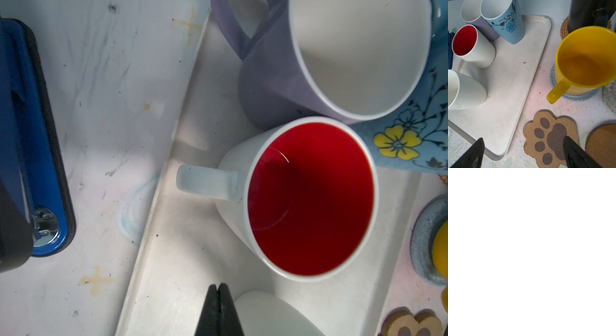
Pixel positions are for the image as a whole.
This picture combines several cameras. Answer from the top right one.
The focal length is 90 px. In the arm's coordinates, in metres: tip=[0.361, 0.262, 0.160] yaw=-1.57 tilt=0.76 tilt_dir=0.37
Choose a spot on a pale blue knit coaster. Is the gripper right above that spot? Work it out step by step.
Pale blue knit coaster: at (575, 97)
Where the gripper would land: (540, 124)
Error right in the picture ≈ 0.078 m
Error up in the picture ≈ 0.056 m
Picture right, in the arm's axes = (cos(yaw), sin(yaw)) = (cos(-1.57), sin(-1.57)) = (0.001, -1.000)
Picture up, in the arm's axes = (-sin(yaw), cos(yaw)) = (1.000, 0.001)
Move = error right × picture right + error up × picture up = 0.078 × (0.001, -1.000) + 0.056 × (1.000, 0.001) = (0.056, -0.078) m
New position = tip + move = (0.361, 0.262) + (0.056, -0.078) = (0.417, 0.184) m
Length of the move = √(0.056² + (-0.078)²) = 0.096 m
Lined up (within 0.02 m)? 0.096 ≥ 0.02, so no
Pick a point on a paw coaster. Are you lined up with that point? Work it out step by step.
Paw coaster: at (550, 135)
Where the gripper would land: (540, 124)
Error right in the picture ≈ 0.019 m
Error up in the picture ≈ -0.021 m
Picture right, in the arm's axes = (cos(yaw), sin(yaw)) = (cos(-1.57), sin(-1.57)) = (0.001, -1.000)
Picture up, in the arm's axes = (-sin(yaw), cos(yaw)) = (1.000, 0.001)
Move = error right × picture right + error up × picture up = 0.019 × (0.001, -1.000) + (-0.021) × (1.000, 0.001) = (-0.021, -0.019) m
New position = tip + move = (0.361, 0.262) + (-0.021, -0.019) = (0.340, 0.243) m
Length of the move = √((-0.021)² + (-0.019)²) = 0.028 m
Lined up (within 0.02 m)? 0.028 ≥ 0.02, so no
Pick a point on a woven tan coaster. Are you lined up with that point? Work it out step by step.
Woven tan coaster: at (564, 29)
Where the gripper would land: (540, 124)
Error right in the picture ≈ 0.071 m
Error up in the picture ≈ 0.224 m
Picture right, in the arm's axes = (cos(yaw), sin(yaw)) = (cos(-1.57), sin(-1.57)) = (0.001, -1.000)
Picture up, in the arm's axes = (-sin(yaw), cos(yaw)) = (1.000, 0.001)
Move = error right × picture right + error up × picture up = 0.071 × (0.001, -1.000) + 0.224 × (1.000, 0.001) = (0.224, -0.071) m
New position = tip + move = (0.361, 0.262) + (0.224, -0.071) = (0.585, 0.191) m
Length of the move = √(0.224² + (-0.071)²) = 0.235 m
Lined up (within 0.02 m)? 0.235 ≥ 0.02, so no
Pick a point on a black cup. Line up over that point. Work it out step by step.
Black cup: at (589, 14)
Where the gripper would land: (540, 124)
Error right in the picture ≈ 0.101 m
Error up in the picture ≈ 0.179 m
Picture right, in the arm's axes = (cos(yaw), sin(yaw)) = (cos(-1.57), sin(-1.57)) = (0.001, -1.000)
Picture up, in the arm's axes = (-sin(yaw), cos(yaw)) = (1.000, 0.001)
Move = error right × picture right + error up × picture up = 0.101 × (0.001, -1.000) + 0.179 × (1.000, 0.001) = (0.179, -0.101) m
New position = tip + move = (0.361, 0.262) + (0.179, -0.101) = (0.540, 0.161) m
Length of the move = √(0.179² + (-0.101)²) = 0.206 m
Lined up already (within 0.02 m)? 0.206 ≥ 0.02, so no
